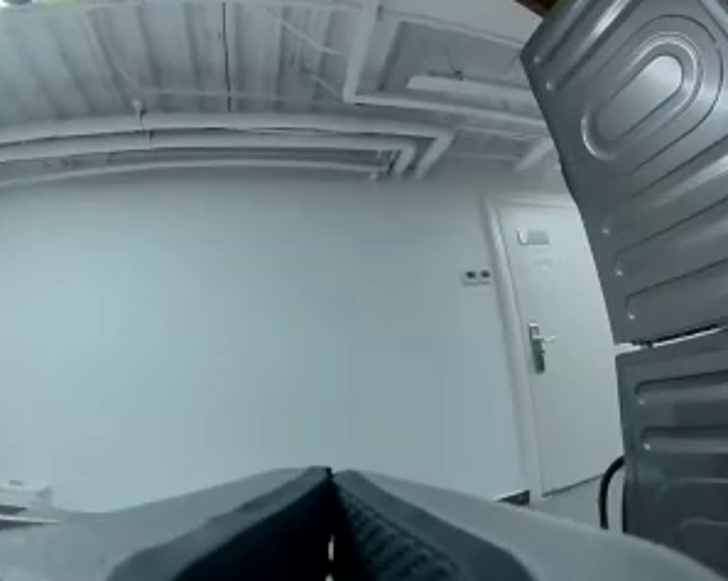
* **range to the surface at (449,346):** 239.5 cm
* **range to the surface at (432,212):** 263.6 cm
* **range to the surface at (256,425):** 194.7 cm
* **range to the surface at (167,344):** 191.9 cm
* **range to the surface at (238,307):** 209.0 cm
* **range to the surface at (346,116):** 207.4 cm
